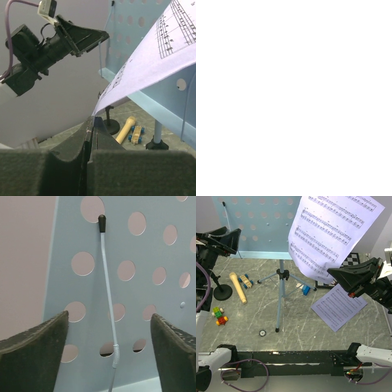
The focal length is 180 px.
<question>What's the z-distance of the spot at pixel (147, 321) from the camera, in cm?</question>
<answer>19.7</answer>
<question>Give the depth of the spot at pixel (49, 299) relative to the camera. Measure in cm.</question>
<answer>14.8</answer>
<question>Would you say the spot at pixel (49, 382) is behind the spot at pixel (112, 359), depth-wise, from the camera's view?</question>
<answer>no</answer>
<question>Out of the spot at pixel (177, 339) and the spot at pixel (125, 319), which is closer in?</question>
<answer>spot at pixel (177, 339)</answer>
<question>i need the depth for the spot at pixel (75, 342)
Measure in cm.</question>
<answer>16.7</answer>
